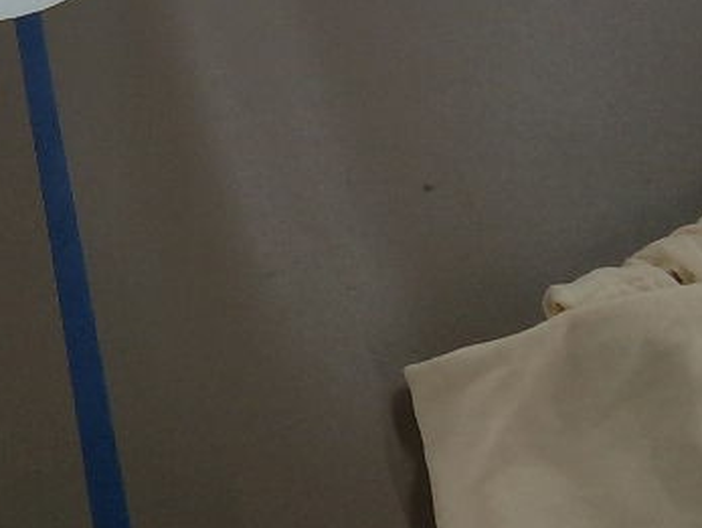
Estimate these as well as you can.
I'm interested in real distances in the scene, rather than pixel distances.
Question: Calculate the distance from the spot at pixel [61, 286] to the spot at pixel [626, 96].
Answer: Roughly 20.2 cm

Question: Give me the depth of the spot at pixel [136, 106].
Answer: Roughly 32.7 cm

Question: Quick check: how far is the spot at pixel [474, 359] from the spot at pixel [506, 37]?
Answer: Roughly 13.3 cm

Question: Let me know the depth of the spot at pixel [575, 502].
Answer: Roughly 26.6 cm

